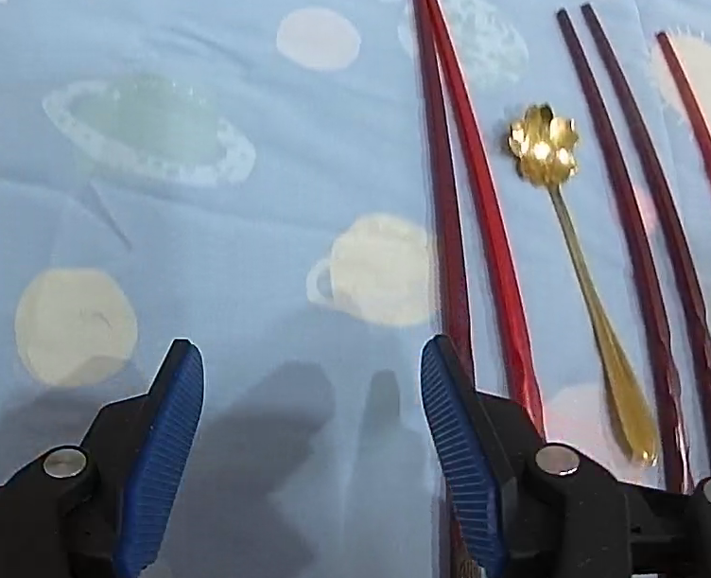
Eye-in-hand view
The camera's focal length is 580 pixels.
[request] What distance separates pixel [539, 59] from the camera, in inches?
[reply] 8.1 in
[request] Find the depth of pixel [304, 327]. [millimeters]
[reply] 156 mm
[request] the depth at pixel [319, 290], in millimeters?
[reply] 160 mm
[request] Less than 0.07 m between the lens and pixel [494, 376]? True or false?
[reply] False
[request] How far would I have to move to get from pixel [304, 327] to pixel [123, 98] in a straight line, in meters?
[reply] 0.095 m
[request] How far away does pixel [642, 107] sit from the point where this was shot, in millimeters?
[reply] 206 mm
